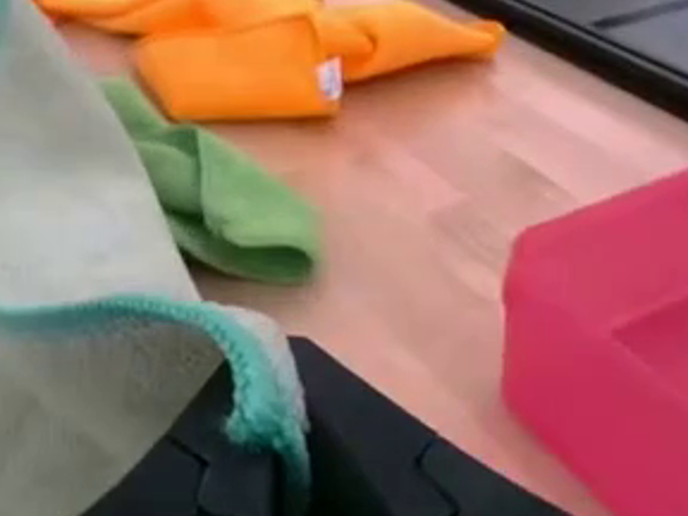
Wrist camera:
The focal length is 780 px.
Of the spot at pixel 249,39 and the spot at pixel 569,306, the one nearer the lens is the spot at pixel 569,306.
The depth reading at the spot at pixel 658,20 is 278 cm.
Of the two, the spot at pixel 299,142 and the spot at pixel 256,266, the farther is the spot at pixel 299,142.
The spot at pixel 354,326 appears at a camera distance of 33 cm.
